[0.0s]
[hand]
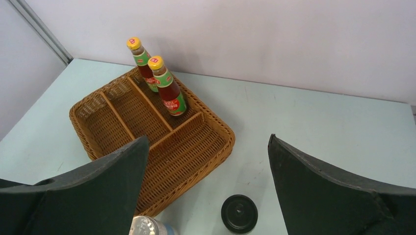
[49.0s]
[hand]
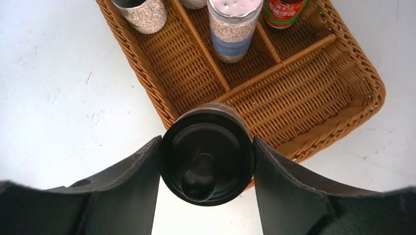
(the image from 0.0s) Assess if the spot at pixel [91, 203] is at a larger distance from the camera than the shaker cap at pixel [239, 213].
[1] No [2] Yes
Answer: 1
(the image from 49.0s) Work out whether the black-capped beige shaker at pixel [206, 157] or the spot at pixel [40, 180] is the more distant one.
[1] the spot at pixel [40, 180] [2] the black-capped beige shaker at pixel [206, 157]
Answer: 1
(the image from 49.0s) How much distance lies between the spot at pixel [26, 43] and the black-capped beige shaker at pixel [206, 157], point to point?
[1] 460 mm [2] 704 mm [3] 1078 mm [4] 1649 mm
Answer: 1
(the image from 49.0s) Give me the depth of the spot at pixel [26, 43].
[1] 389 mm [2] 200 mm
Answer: 1
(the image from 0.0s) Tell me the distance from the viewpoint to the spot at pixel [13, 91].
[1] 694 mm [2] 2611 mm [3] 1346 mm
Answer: 1
